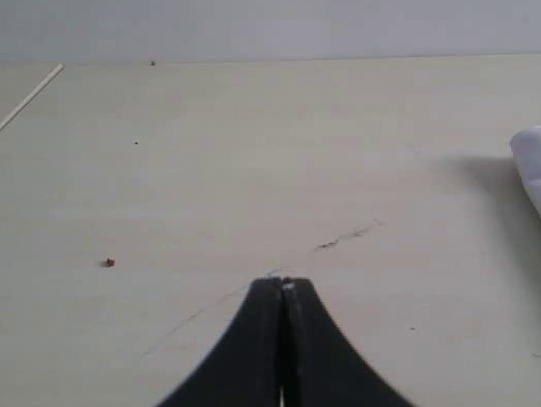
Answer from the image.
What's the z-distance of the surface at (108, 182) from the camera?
18.5 inches

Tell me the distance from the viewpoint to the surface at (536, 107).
20.7 inches

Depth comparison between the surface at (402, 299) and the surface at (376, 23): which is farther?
The surface at (376, 23)

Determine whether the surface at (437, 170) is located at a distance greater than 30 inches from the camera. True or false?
False

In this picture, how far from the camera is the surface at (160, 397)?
11.8 inches

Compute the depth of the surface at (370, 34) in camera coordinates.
25.3 inches

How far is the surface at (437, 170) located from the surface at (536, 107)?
6.5 inches

